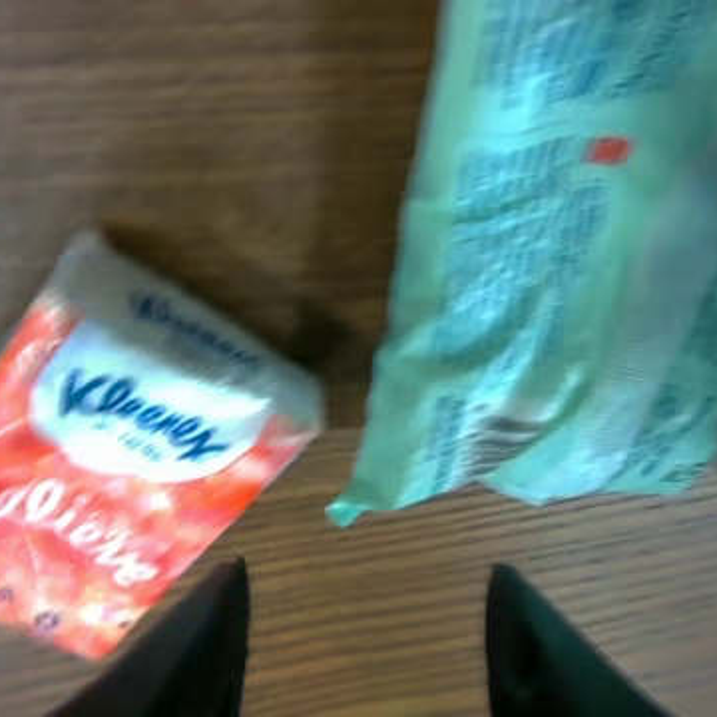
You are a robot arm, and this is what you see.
what's the side-to-side gap from the fingers to the red-and-white packet
(a) 3.7 cm to the right
(b) 3.7 cm to the left
Answer: b
Up or down, and how much, to bring the fingers in line with the red-and-white packet in the wrist camera picture (cm)?
Answer: 1.9 cm up
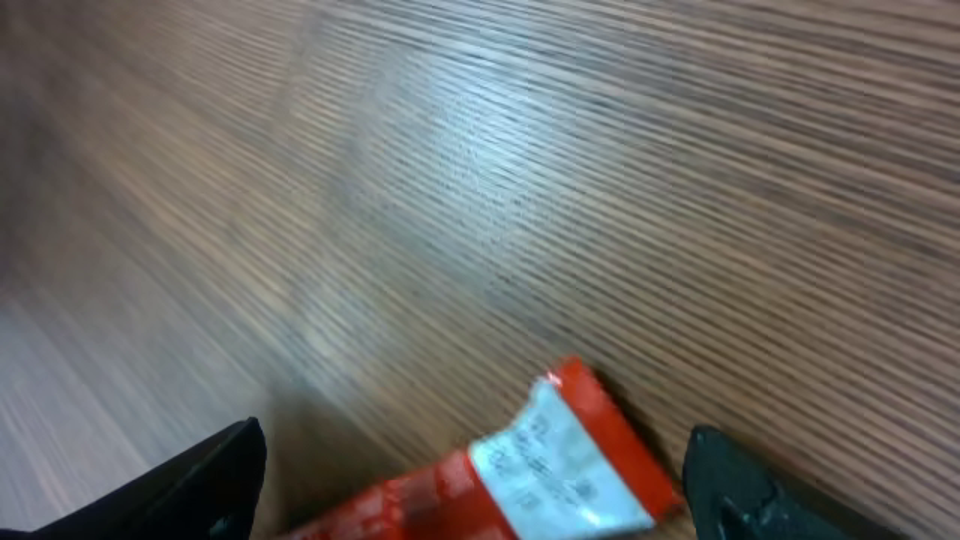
what's the side-to-side gap from the fingers to the long red snack packet
Measure in cm.
Answer: 1.9 cm to the right
Up or down, and how much, to bring the fingers in line with the long red snack packet in the wrist camera picture (cm)?
Answer: 1.3 cm down
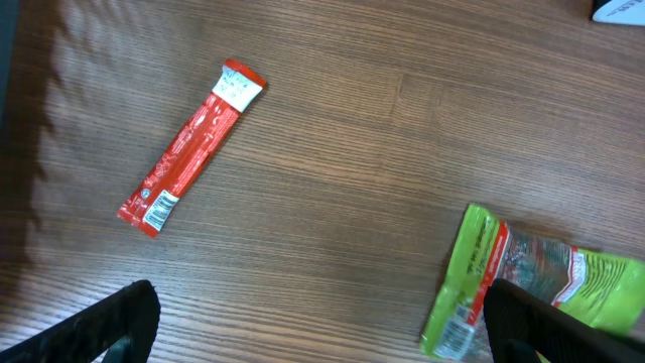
what's the side-to-side gap from the fingers to the red-and-white packet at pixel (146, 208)
(a) 13.7 cm to the left
(b) 13.7 cm to the right
Answer: a
